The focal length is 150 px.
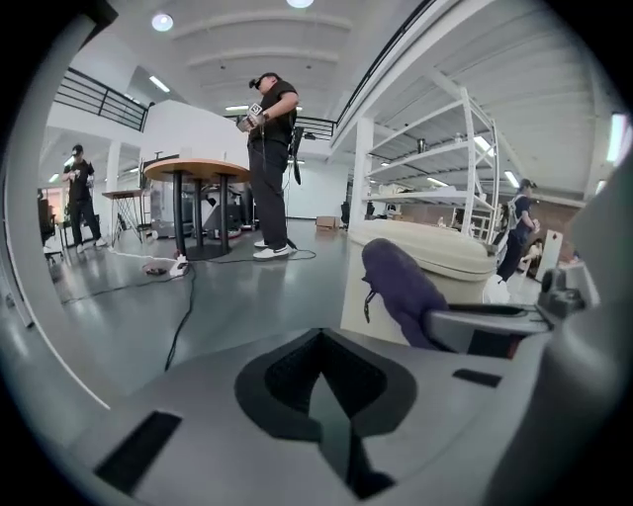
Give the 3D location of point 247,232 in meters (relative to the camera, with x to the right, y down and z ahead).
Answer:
(-1.187, -0.369, 2.387)

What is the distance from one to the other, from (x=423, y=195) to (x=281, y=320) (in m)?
1.626

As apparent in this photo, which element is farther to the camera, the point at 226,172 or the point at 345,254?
the point at 345,254

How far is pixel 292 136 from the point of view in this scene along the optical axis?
1093 mm

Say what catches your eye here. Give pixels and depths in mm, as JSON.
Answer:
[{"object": "cloth", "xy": [401, 286], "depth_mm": 127}, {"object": "bin", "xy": [447, 256], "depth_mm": 138}]

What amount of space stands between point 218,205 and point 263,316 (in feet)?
5.705

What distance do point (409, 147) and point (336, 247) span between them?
1921 millimetres

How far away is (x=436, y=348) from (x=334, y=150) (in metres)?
5.128

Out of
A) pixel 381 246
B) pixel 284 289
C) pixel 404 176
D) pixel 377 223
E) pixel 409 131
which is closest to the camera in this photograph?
pixel 381 246

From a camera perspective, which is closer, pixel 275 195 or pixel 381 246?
pixel 381 246

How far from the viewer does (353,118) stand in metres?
2.500

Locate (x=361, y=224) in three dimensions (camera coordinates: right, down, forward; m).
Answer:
(0.089, -0.060, 0.295)

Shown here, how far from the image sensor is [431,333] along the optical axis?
0.099 m

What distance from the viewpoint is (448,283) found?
140mm

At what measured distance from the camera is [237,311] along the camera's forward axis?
1.842 ft

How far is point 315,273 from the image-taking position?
3.397ft

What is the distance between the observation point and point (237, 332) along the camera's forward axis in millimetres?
457

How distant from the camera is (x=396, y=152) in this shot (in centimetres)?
203.8
